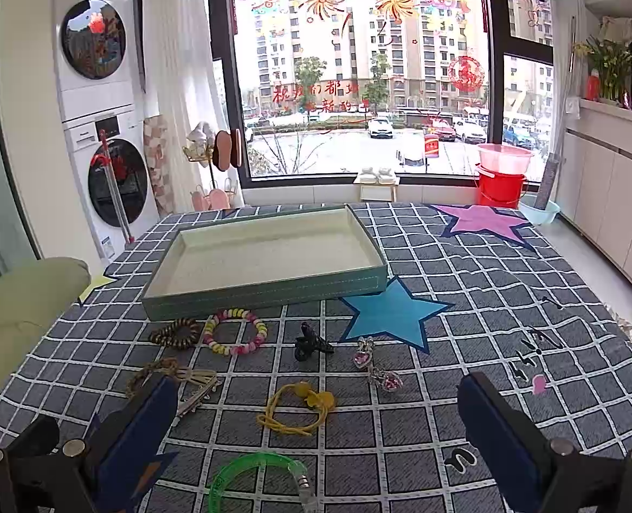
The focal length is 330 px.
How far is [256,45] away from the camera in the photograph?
6.120ft

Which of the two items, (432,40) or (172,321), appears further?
(432,40)

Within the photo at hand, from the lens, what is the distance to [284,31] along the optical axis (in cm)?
180.8

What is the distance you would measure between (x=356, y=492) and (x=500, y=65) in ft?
7.762

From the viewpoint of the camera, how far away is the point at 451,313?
13.43 inches

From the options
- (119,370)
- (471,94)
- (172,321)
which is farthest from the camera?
(471,94)

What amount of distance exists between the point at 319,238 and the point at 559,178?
212.7 cm

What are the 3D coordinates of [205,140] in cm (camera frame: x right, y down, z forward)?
(-66.6, -71.0, 185.6)

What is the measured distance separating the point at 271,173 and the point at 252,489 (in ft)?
7.479

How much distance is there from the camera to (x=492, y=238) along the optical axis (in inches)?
19.41

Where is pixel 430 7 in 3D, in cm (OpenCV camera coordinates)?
(72.2, -161.0, 159.9)

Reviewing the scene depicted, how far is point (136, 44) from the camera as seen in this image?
5.510ft

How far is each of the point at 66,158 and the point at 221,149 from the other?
0.993 meters

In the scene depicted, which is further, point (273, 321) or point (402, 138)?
point (402, 138)

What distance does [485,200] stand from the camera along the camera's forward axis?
1863 mm

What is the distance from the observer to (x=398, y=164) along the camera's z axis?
85.35 inches

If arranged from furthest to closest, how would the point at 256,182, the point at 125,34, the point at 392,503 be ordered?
the point at 256,182
the point at 125,34
the point at 392,503

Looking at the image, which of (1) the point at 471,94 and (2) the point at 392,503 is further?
(1) the point at 471,94

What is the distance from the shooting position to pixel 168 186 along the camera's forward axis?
200.5cm

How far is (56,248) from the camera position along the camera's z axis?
2.990 feet

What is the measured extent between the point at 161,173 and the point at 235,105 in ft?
2.183

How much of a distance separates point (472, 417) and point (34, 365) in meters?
0.461

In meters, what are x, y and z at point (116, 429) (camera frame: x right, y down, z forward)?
(-0.052, 0.043, 0.066)
